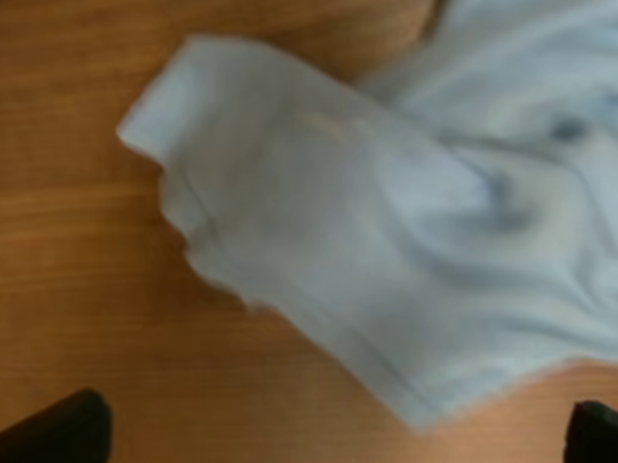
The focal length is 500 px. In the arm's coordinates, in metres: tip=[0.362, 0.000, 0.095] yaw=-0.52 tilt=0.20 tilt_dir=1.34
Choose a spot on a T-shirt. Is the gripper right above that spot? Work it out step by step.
T-shirt: at (501, 213)
Where the gripper would land: (355, 258)
Offset right in the image ≈ 0.056 m
Offset up in the image ≈ 0.019 m
Image right, in the arm's axes = (cos(yaw), sin(yaw)) = (cos(-0.52), sin(-0.52)) = (0.868, -0.497)
Image up, in the arm's axes = (-sin(yaw), cos(yaw)) = (0.497, 0.868)
Move = offset right · image right + offset up · image up = 0.056 · (0.868, -0.497) + 0.019 · (0.497, 0.868) = (0.058, -0.011) m
Goal = tip + move = (0.362, 0.000) + (0.058, -0.011) = (0.420, -0.011) m
Distance to move = √(0.058² + (-0.011)²) = 0.059 m
Lined up (within 0.02 m)? 0.059 ≥ 0.02, so no
